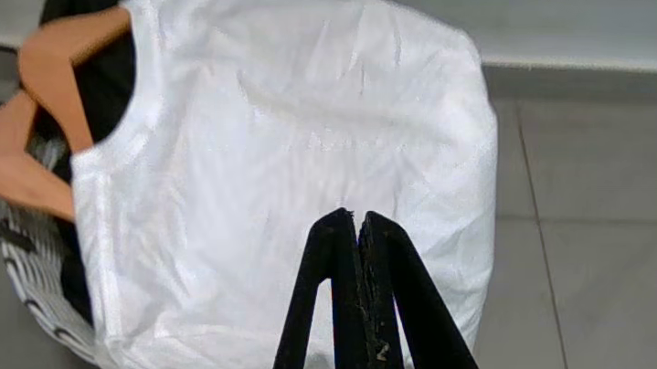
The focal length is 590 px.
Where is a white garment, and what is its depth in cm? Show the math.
Location: (310, 108)
Edge pixels: (73, 182), (493, 197)
Span in the image = sqrt((493 - 73)^2 + (197 - 182)^2) = 420 px
True span: about 31.6 cm
Distance from the camera = focal length * true span / span in the image = 590 * 31.6 / 420 = 44.4 cm
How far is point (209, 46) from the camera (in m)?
0.537
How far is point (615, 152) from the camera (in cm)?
92.4
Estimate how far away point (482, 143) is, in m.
0.429
